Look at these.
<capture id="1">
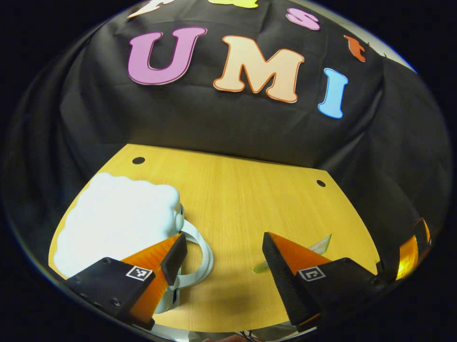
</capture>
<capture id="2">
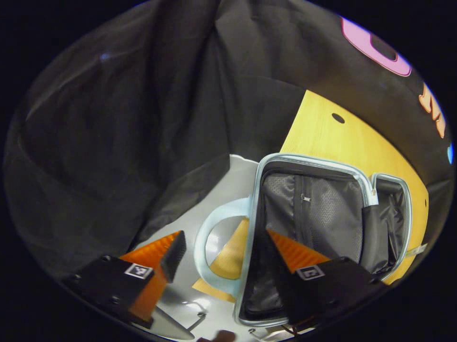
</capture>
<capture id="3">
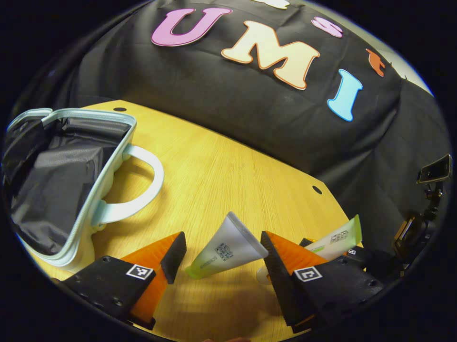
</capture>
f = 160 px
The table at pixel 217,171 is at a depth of 34.0 centimetres.
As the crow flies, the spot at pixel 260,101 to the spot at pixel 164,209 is 49.0 centimetres.
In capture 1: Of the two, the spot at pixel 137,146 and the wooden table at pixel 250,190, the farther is the spot at pixel 137,146.
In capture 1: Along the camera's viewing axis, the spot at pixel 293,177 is 66.1 centimetres out.
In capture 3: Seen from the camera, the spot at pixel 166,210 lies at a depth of 19.4 centimetres.
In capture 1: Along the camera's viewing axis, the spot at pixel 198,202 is 43.4 centimetres out.
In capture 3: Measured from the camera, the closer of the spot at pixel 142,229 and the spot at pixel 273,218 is the spot at pixel 142,229.
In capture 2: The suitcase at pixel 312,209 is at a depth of 19.4 centimetres.
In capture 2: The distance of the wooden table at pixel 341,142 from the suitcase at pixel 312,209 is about 27.6 centimetres.
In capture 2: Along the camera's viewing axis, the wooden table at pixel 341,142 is 32.9 centimetres out.
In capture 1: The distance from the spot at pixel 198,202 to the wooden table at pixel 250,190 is 19.2 centimetres.
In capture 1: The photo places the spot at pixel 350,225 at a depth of 43.8 centimetres.
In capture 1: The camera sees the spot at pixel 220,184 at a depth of 52.3 centimetres.
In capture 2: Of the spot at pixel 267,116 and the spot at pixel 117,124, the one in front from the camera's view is the spot at pixel 117,124.
